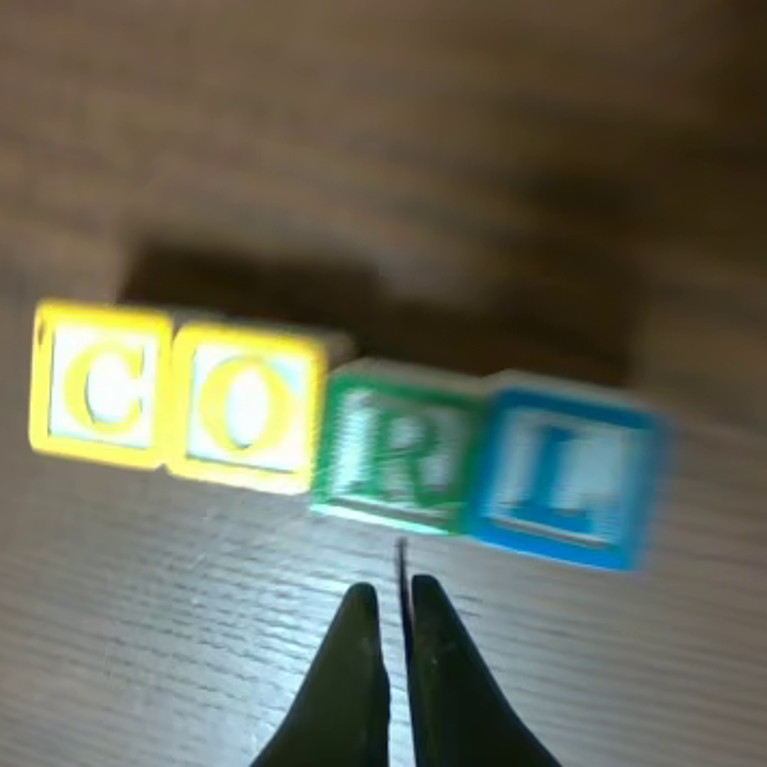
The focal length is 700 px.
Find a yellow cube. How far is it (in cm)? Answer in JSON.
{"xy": [100, 378], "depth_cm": 13.7}
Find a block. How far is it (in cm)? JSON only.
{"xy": [563, 487], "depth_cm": 12.4}
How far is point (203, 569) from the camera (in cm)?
17.0
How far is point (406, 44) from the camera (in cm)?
15.0
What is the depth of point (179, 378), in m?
0.133
